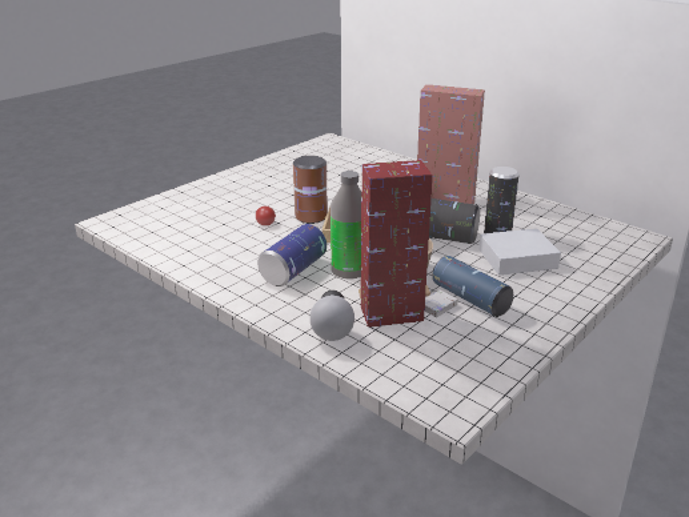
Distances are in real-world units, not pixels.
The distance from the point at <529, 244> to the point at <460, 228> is 126mm.
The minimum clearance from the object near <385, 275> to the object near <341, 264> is 89mm.
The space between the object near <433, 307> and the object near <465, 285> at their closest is 8mm.
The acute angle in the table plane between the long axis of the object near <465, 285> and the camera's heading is 40 degrees.
